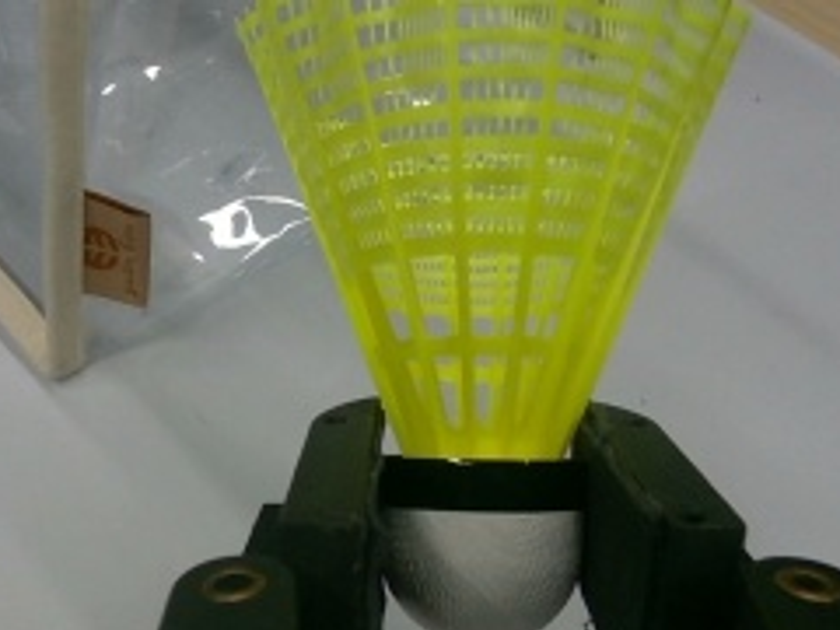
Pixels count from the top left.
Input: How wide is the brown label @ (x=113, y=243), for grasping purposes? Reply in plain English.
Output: Edge to edge, the brown label @ (x=113, y=243) spans 1.7 cm.
